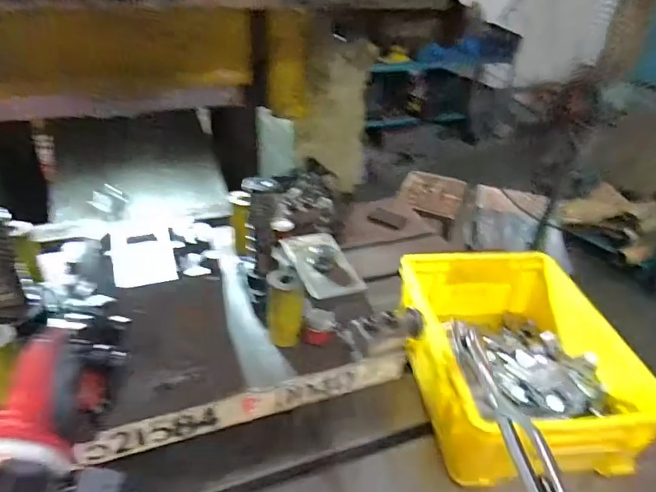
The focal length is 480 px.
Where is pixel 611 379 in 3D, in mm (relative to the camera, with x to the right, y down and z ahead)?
(413, 194, 708)

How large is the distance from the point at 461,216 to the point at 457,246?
5.87 inches

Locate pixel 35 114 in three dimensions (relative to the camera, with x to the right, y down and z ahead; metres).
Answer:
(-0.247, -0.111, 0.406)

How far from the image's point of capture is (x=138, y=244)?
2.048 ft

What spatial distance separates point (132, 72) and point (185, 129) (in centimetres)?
119.9

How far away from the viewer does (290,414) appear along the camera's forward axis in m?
0.670

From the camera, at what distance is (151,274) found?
584mm

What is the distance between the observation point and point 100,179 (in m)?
1.393

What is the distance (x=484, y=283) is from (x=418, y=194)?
3.913 feet

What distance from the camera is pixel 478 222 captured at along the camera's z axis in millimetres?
2424

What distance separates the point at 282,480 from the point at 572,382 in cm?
41.3

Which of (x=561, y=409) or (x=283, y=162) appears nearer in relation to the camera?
(x=561, y=409)

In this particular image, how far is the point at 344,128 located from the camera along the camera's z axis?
108.9 centimetres

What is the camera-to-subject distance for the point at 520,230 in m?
1.959

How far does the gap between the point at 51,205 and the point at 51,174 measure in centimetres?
12.2

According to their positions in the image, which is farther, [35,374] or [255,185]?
[255,185]

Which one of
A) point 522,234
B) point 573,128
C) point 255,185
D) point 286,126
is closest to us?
point 255,185

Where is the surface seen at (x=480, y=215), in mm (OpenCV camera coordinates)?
(739, -148, 2366)

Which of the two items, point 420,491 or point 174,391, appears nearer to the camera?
point 174,391

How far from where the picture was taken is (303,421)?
67.0 centimetres

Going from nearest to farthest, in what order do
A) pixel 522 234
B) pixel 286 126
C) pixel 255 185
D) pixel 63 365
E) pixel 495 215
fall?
pixel 63 365, pixel 255 185, pixel 286 126, pixel 522 234, pixel 495 215

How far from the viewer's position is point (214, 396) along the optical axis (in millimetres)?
576

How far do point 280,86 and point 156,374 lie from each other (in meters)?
0.356
